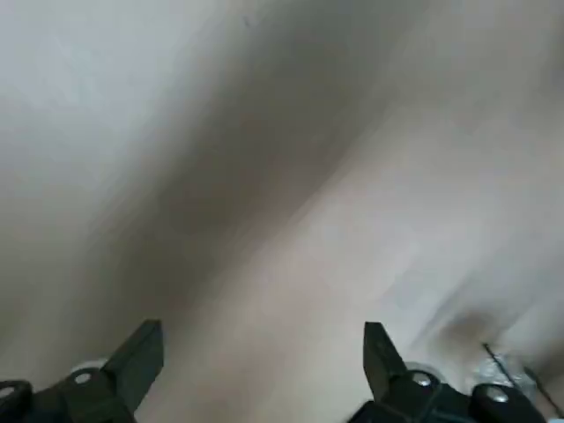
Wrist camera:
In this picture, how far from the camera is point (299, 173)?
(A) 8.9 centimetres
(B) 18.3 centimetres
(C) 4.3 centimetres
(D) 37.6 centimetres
(D)
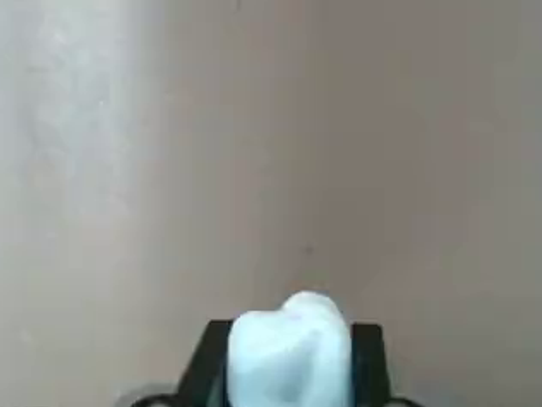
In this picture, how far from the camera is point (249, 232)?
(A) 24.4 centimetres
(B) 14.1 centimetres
(A)
